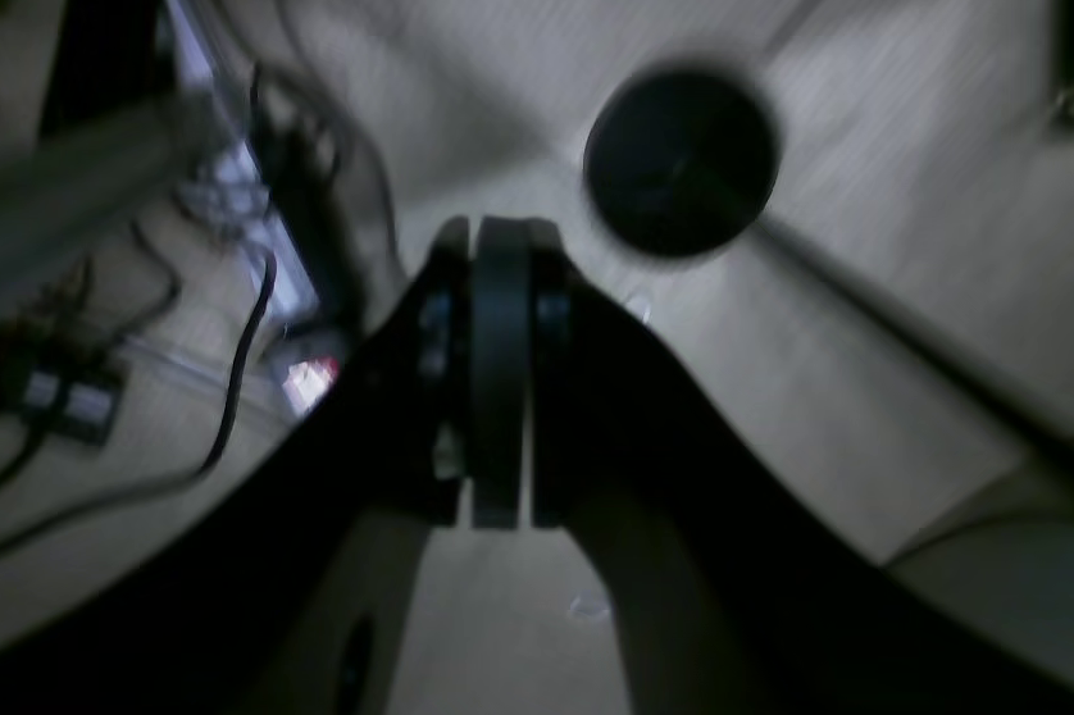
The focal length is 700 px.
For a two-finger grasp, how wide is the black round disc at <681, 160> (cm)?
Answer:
21.5 cm
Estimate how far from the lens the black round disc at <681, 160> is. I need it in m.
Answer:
0.769 m
